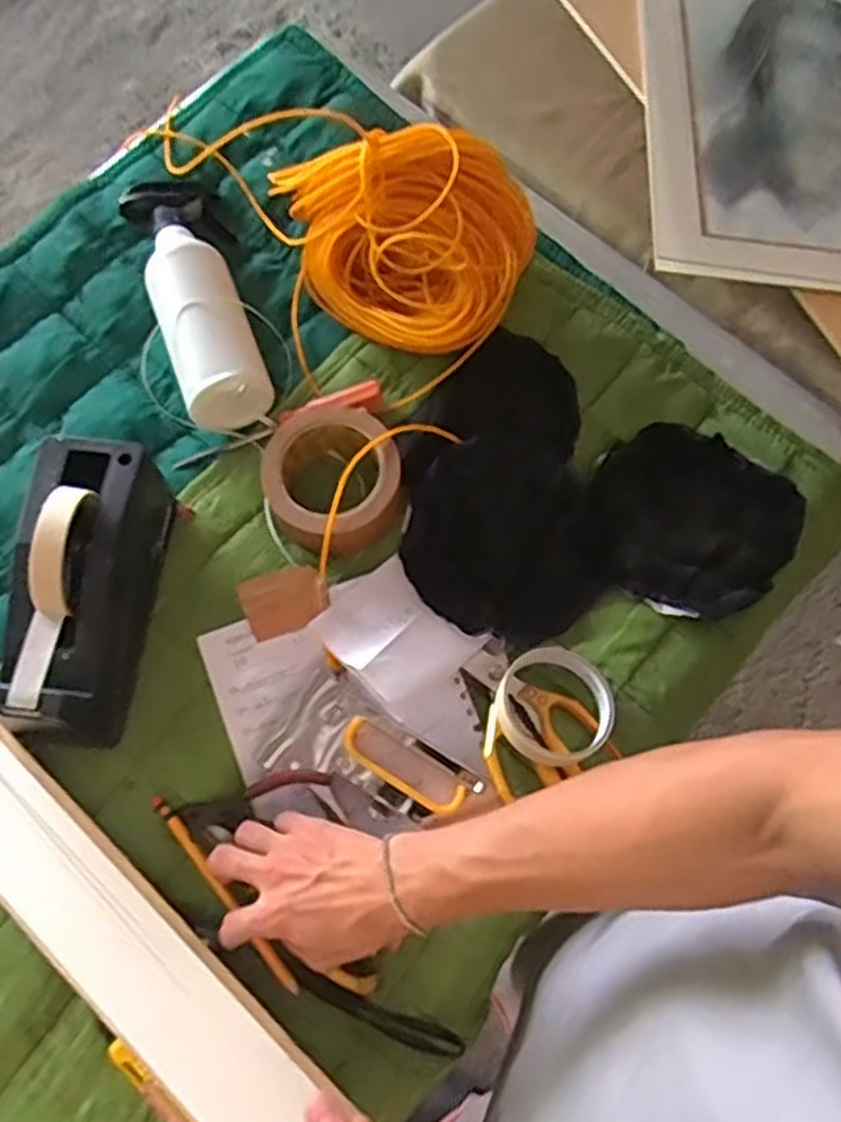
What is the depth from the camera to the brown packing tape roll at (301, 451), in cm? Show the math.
Opposite edges: (336, 405), (336, 555)
Real size across the line of sight ≈ 11.6 cm
Size in pixels = 555 − 405 = 150 px
Focal length ≈ 820 px
Depth = focal length × real size ÷ size in pixels = 820 × 11.6 ÷ 150 = 63.4 cm
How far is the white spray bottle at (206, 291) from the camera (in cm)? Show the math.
Opposite edges: (160, 181), (242, 430)
Real size across the line of sight ≈ 21.9 cm
Size in pixels = √((242 − 160)² + (430 − 181)²) = 262 px
Depth = focal length × real size ÷ size in pixels = 820 × 21.9 ÷ 262 = 68.5 cm
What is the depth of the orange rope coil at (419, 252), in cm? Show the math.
Opposite edges: (269, 193), (524, 193)
Real size across the line of sight ≈ 20.9 cm
Size in pixels = 524 − 269 = 255 px
Depth = focal length × real size ÷ size in pixels = 820 × 20.9 ÷ 255 = 67.2 cm
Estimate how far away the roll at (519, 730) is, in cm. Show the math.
Opposite edges: (492, 708), (616, 708)
Real size across the line of sight ≈ 9.1 cm
Size in pixels = 616 − 492 = 124 px
Depth = focal length × real size ÷ size in pixels = 820 × 9.1 ÷ 124 = 60.2 cm
